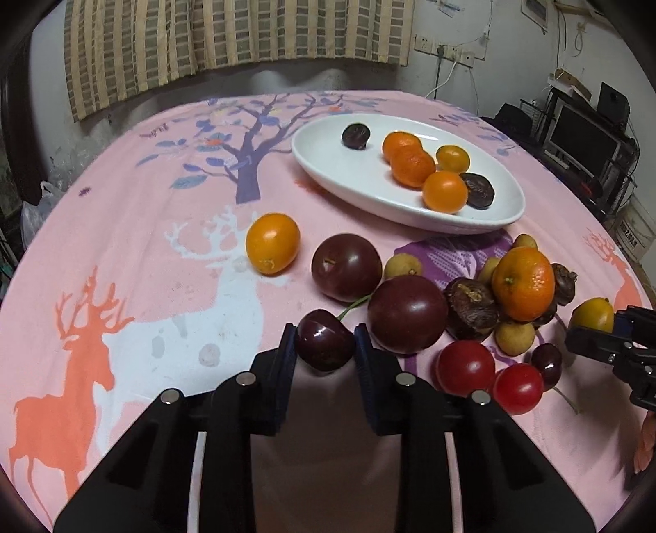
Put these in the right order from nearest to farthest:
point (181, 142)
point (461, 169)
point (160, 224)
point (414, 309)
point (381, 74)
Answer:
point (414, 309) → point (160, 224) → point (461, 169) → point (181, 142) → point (381, 74)

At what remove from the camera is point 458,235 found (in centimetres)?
19.1

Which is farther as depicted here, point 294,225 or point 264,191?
point 264,191

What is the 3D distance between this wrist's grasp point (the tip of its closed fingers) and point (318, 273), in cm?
3.3

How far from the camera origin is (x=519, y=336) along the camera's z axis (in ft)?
0.366

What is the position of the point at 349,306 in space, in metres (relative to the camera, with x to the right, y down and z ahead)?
(0.014, 0.021, 0.143)

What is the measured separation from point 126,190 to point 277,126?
24.0 centimetres

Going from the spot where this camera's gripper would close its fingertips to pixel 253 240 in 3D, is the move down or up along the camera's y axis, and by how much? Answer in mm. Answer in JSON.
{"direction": "up", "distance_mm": 53}

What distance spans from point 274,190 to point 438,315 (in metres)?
0.178

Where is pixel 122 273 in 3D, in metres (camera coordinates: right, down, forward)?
(-0.156, 0.003, 0.149)

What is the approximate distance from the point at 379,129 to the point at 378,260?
0.263 metres

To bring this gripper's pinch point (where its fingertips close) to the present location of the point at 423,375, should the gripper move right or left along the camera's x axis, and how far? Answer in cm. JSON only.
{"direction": "right", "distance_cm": 5.3}

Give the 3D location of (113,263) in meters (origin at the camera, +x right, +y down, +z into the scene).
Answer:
(-0.175, -0.006, 0.155)

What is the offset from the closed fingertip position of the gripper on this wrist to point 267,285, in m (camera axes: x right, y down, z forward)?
(-0.036, -0.025, 0.024)

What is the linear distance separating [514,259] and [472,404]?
0.301 ft

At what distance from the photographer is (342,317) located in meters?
0.139

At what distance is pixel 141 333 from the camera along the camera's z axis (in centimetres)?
12.3

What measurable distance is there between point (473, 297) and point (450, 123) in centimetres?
49.3

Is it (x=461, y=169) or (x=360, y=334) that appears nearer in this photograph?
(x=360, y=334)

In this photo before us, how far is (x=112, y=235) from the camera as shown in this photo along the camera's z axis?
0.175 metres

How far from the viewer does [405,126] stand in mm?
311

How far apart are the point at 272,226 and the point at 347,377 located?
0.096m

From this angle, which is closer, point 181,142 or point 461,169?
point 461,169

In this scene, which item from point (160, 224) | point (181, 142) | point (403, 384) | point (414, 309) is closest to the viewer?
point (403, 384)

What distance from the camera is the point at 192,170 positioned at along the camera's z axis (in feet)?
0.830

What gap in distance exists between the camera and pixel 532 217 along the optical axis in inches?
8.78

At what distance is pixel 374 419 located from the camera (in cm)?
6.9
